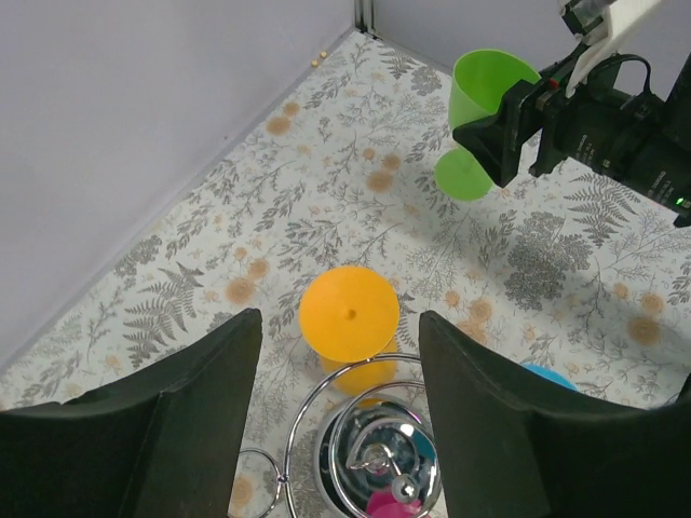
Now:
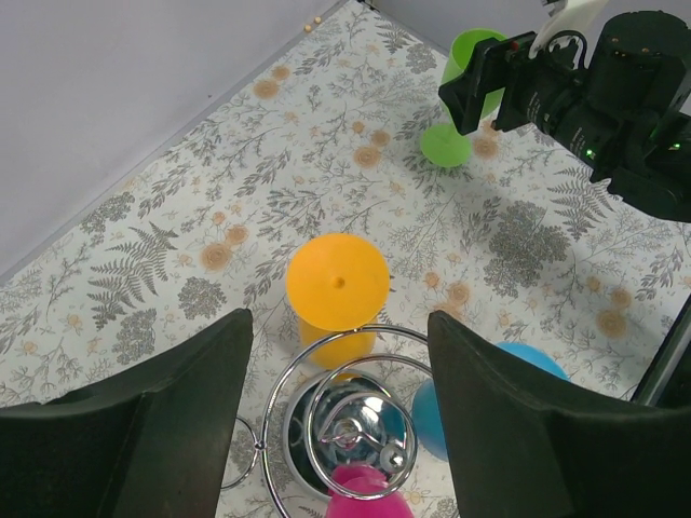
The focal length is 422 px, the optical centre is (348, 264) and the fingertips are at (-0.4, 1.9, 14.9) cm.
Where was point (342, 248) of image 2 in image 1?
[351, 281]
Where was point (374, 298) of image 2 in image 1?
[385, 327]
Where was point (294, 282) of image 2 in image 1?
[306, 316]
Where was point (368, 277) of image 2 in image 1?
[378, 307]
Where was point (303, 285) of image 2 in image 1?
[316, 319]
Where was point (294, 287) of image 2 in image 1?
[306, 321]
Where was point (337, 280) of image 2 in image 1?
[348, 311]
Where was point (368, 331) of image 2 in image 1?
[383, 360]
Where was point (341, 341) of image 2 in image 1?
[361, 369]
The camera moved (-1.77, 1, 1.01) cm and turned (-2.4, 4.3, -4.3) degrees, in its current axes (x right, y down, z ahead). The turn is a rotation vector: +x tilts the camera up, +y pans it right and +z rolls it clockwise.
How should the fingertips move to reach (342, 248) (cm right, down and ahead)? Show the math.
Same point in image 1: (351, 281)
Lens distortion: small
Without the rotation = (351, 281) rotated by (2.4, -4.3, 4.3) degrees = (319, 262)
Disparity in x = 319 - 342 = -23 px
Pixels from centre = 319 - 348 = -29 px
Depth = (focal length * move right - pixels from centre * move ahead) / disparity = (422 * (-1.77) - (-29) * 1.01) / (-23) = (-746.94 - (-29.29)) / (-23) = -717.65 / (-23) = 31.2 cm
Right of the camera = (x - centre x) * depth / focal length = (342 - 348) * 31.2 / 422 = -0.4 cm
Down from the camera = (y - centre y) * depth / focal length = (248 - 264) * 31.2 / 422 = -1.2 cm
Offset = (right, down, depth) - fingertips = (-0.4, -1.2, 31.2) - (-0.4, 1.9, 14.9) = (0.0, -3.1, 16.3) cm
Would the fingertips close on that exact spot? no
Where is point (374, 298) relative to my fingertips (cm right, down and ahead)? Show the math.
Same point in image 1: (385, 327)
Lens distortion: small
Without the rotation = (385, 327) rotated by (2.4, -4.3, 4.3) degrees = (349, 310)
Disparity in x = 349 - 374 = -25 px
Pixels from centre = 349 - 348 = 1 px
Depth = (focal length * move right - pixels from centre * move ahead) / disparity = (422 * (-1.77) - 1 * 1.01) / (-25) = (-746.94 - 1.01) / (-25) = -747.95 / (-25) = 29.9 cm
Right of the camera = (x - centre x) * depth / focal length = (374 - 348) * 29.9 / 422 = 1.8 cm
Down from the camera = (y - centre y) * depth / focal length = (298 - 264) * 29.9 / 422 = 2.4 cm
Offset = (right, down, depth) - fingertips = (1.8, 2.4, 29.9) - (-0.4, 1.9, 14.9) = (2.2, 0.5, 15.0) cm
Would the fingertips close on that exact spot? no
